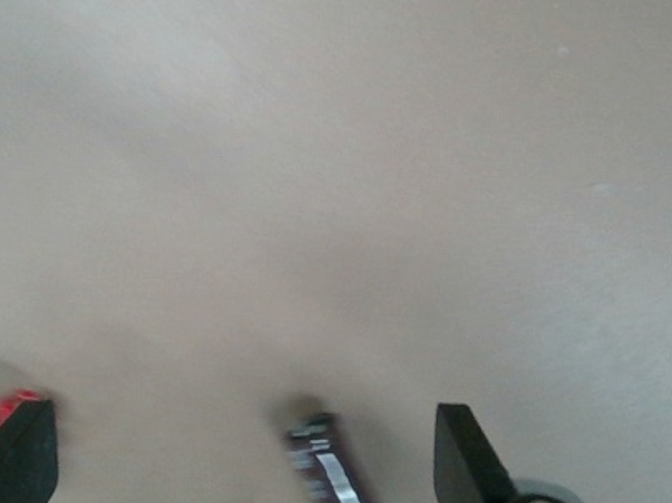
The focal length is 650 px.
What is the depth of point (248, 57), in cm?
32.6
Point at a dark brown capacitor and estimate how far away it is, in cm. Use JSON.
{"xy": [322, 460], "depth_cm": 31.3}
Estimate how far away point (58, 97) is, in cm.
33.2
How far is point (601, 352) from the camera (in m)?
0.33
